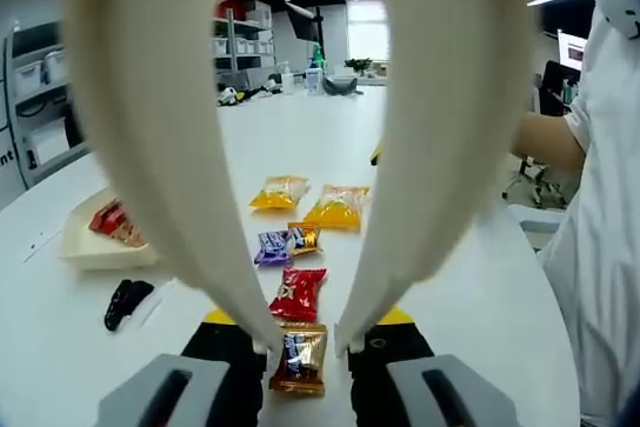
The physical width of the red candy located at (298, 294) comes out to 1.0 inches.
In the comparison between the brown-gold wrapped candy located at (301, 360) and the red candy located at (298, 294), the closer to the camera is the brown-gold wrapped candy.
